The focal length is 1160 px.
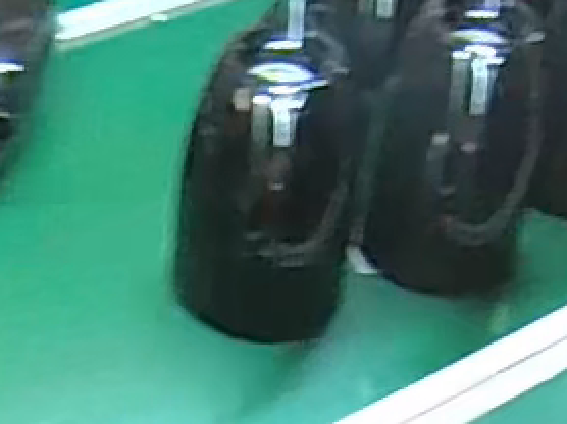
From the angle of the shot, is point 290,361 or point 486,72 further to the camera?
point 290,361

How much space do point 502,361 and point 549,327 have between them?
0.06 meters

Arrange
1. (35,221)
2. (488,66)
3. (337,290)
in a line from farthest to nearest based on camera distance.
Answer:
1. (35,221)
2. (337,290)
3. (488,66)

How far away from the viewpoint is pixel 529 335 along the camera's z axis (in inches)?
34.00

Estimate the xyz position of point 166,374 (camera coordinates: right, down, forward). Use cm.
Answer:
(-8.6, 11.9, 84.6)

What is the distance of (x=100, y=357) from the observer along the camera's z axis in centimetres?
84.4

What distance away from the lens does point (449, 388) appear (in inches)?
31.40

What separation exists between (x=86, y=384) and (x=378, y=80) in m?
0.30

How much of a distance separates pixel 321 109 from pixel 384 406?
0.20 meters

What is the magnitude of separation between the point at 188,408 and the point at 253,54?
0.27m

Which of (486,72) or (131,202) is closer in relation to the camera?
(486,72)

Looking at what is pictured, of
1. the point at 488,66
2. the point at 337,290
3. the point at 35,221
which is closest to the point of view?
the point at 488,66

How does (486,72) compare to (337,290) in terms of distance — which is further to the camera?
(337,290)

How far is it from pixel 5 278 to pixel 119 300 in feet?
0.33

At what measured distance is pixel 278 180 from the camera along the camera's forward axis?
2.335 feet

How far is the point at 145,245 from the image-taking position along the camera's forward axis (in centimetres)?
94.9

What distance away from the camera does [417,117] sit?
2.762ft

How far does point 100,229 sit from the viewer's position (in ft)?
3.17

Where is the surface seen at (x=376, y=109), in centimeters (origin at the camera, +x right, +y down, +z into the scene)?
(6.7, -7.4, 85.7)

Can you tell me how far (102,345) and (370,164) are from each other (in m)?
0.24

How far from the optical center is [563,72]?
3.073 feet

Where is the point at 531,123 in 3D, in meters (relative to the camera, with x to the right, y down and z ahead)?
(0.175, -0.062, 0.847)

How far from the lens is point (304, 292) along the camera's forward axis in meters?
0.83
